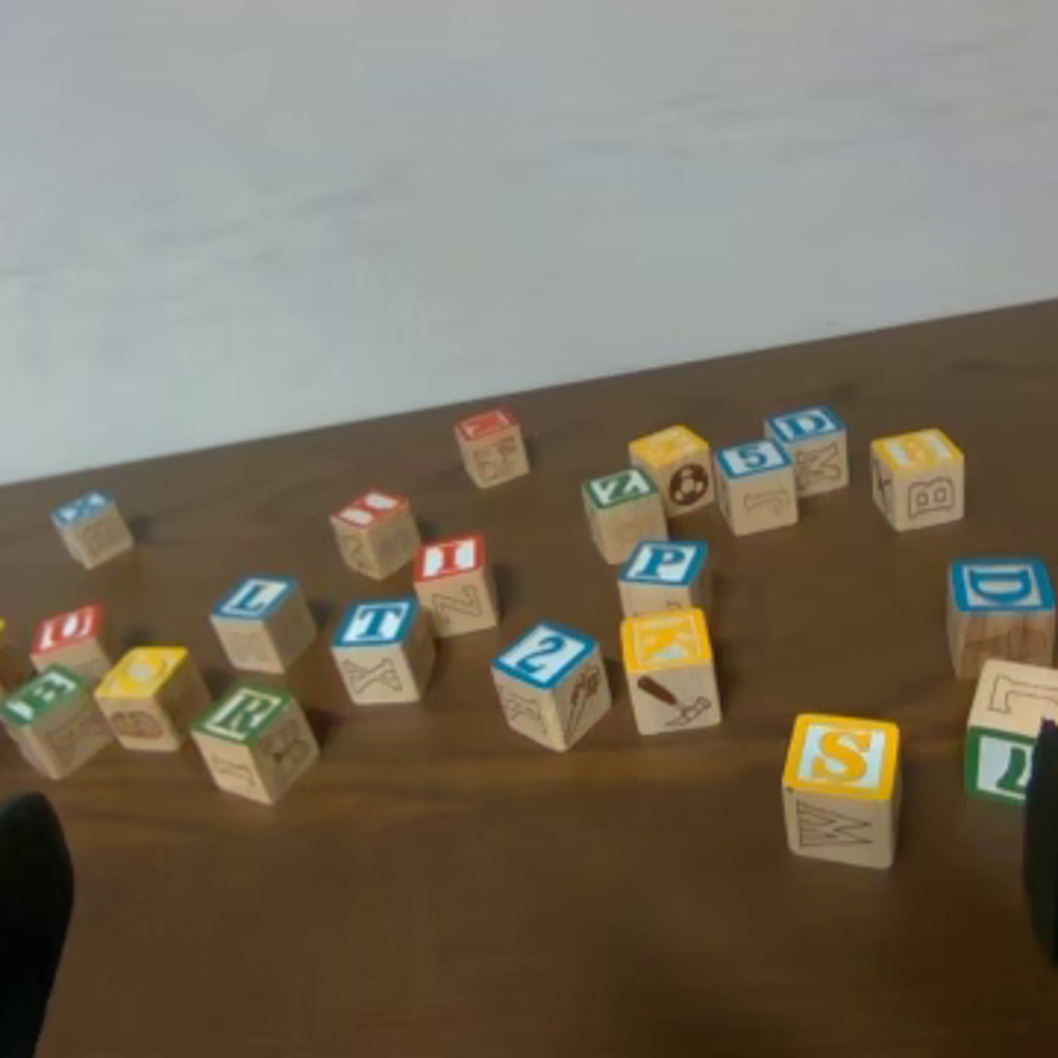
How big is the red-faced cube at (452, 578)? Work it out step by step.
True size ≈ 4.0 cm
Opposite edges: (444, 541), (463, 630)
Size in pixels = √((463 − 444)² + (630 − 541)²) = 91 px
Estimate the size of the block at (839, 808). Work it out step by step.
True size ≈ 4.2 cm
Opposite edges: (834, 860), (850, 717)
Size in pixels = √((850 − 834)² + (860 − 717)²) = 144 px
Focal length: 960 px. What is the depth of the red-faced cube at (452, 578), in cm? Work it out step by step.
Depth = focal length × true size ÷ size in pixels = 960 × 4.0 ÷ 91 = 42.2 cm
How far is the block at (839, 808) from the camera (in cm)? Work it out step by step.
Depth = focal length × true size ÷ size in pixels = 960 × 4.2 ÷ 144 = 28.0 cm
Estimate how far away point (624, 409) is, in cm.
57.5
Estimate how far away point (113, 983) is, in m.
0.298
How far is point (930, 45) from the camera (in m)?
0.516
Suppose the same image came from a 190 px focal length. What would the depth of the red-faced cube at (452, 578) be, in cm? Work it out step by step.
Depth = focal length × true size ÷ size in pixels = 190 × 4.0 ÷ 91 = 8.4 cm
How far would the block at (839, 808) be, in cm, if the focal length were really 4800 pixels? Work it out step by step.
Depth = focal length × true size ÷ size in pixels = 4800 × 4.2 ÷ 144 = 140.0 cm
